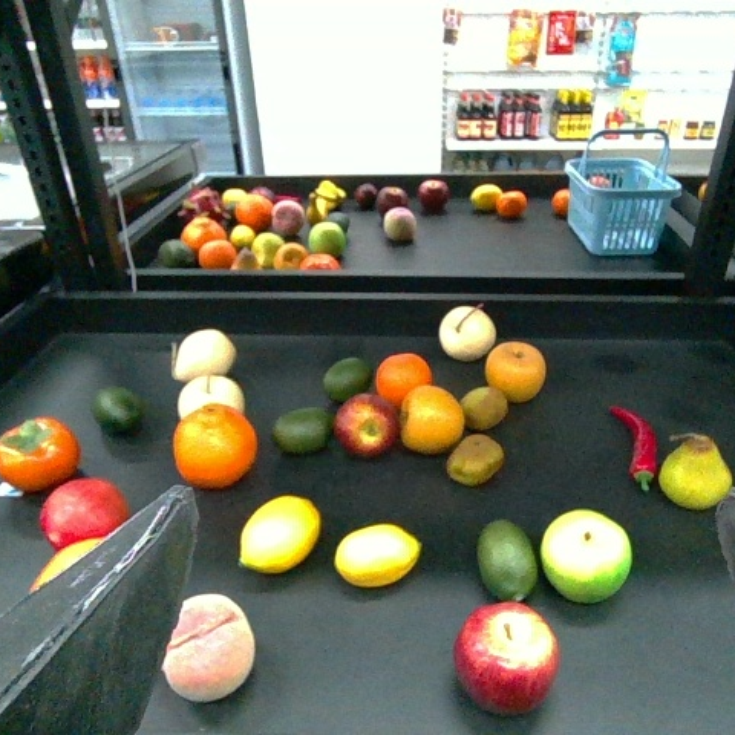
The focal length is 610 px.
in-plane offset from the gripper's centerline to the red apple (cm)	right 7.1, down 35.2
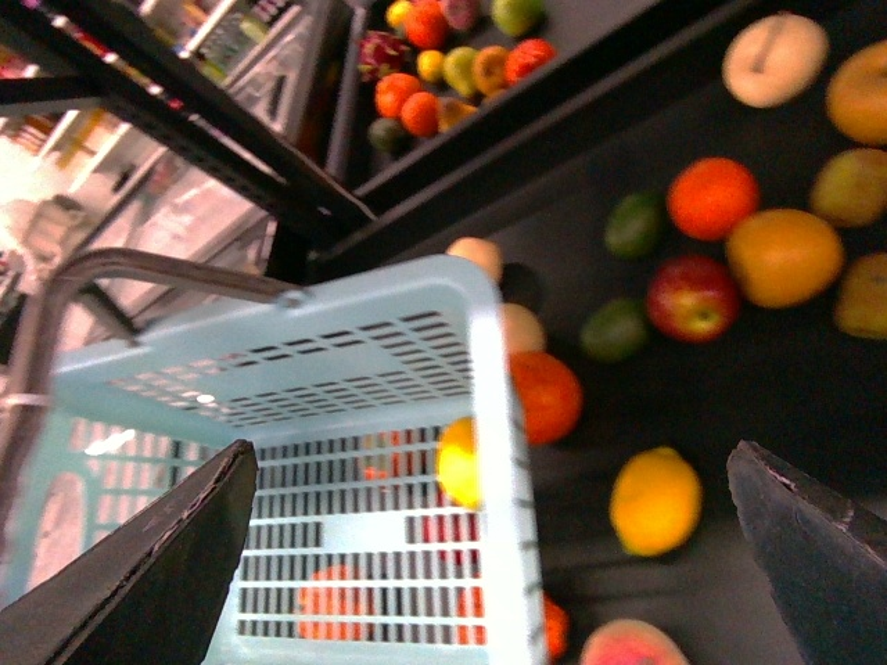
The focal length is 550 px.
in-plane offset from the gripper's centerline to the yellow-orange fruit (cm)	right 16.6, down 26.9
